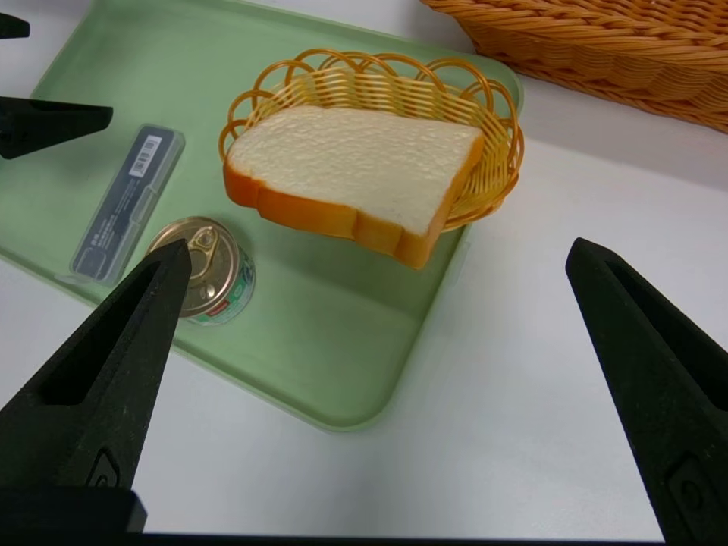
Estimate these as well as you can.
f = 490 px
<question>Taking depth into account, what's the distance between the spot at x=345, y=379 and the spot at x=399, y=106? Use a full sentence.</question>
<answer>Measured in 3D, the distance from the spot at x=345, y=379 to the spot at x=399, y=106 is 177 millimetres.</answer>
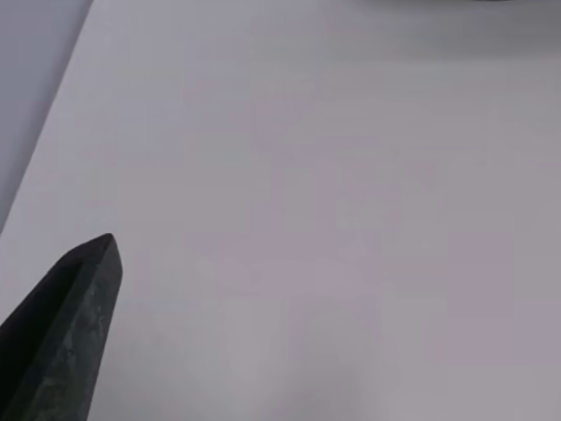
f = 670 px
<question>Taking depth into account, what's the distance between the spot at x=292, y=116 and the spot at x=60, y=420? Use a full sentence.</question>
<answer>Measured in 3D, the distance from the spot at x=292, y=116 to the spot at x=60, y=420 is 309 millimetres.</answer>
